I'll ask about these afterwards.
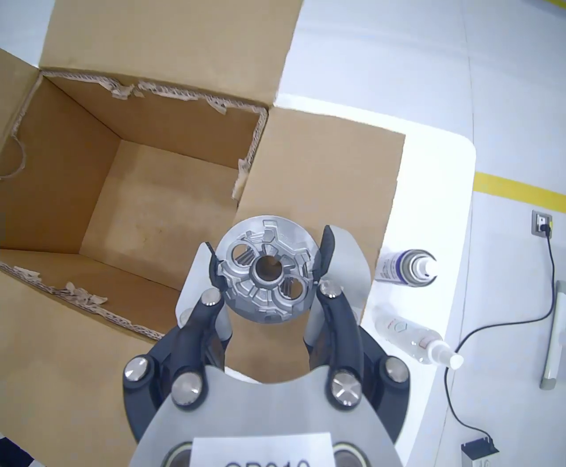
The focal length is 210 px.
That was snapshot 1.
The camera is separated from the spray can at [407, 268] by 9 inches.
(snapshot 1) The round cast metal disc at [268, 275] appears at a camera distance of 4 inches.
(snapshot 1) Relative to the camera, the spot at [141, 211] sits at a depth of 14 inches.
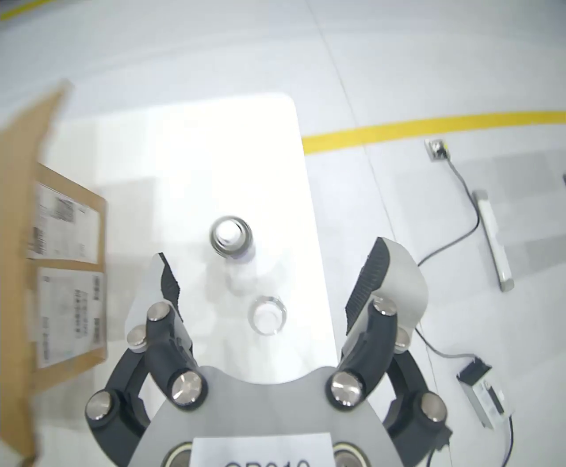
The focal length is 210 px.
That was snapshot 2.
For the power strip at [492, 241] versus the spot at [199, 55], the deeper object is the spot at [199, 55].
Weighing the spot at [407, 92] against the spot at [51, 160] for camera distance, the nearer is the spot at [51, 160].
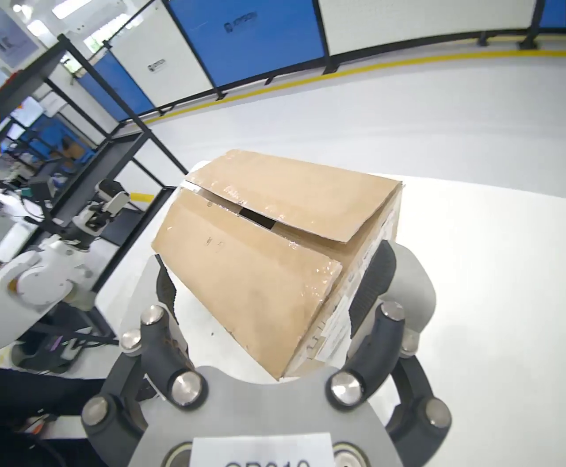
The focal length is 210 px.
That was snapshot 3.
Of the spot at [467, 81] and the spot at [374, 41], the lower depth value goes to the spot at [467, 81].
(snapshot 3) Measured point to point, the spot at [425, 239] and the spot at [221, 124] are 97 inches apart.
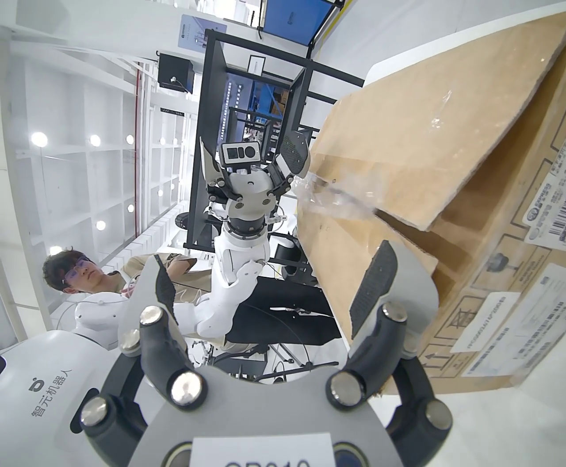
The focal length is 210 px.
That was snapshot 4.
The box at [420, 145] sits 5 inches from the camera.
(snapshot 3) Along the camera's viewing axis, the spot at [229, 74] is 98 inches out.
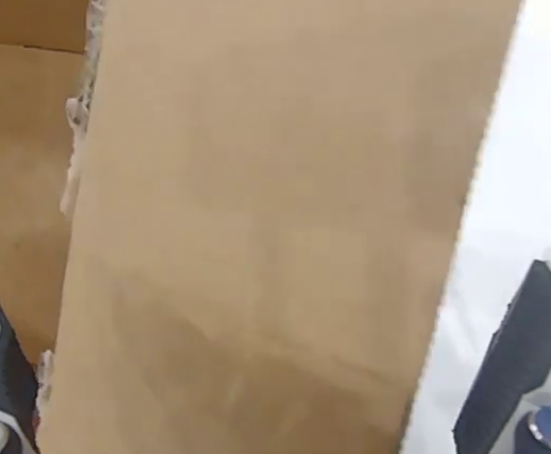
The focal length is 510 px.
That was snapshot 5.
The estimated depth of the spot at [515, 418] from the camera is 3 inches.
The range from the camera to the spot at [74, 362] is 6 inches.
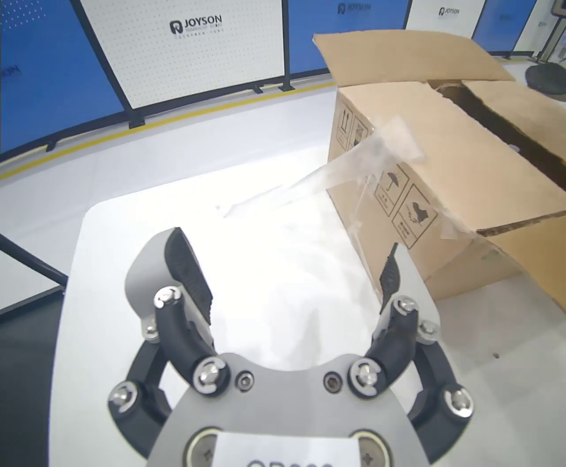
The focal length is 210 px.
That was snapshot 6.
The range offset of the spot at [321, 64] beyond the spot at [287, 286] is 72 inches.
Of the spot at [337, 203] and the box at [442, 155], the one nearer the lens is the box at [442, 155].
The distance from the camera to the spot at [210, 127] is 68 inches.
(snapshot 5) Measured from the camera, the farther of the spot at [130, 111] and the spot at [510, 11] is the spot at [130, 111].
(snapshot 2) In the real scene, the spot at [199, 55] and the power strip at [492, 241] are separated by 67 inches, point to point.
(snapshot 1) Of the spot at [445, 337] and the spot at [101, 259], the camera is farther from the spot at [445, 337].
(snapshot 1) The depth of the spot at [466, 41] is 40 inches.
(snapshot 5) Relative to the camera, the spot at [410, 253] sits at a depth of 5 inches.
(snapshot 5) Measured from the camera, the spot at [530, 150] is 11 inches away.
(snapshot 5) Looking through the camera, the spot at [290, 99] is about 5 inches away.
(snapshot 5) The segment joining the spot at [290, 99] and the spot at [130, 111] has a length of 2 inches.
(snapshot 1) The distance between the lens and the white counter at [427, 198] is 13 inches.
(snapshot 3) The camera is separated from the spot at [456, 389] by 9 inches.
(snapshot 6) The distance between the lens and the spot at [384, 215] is 8 inches.
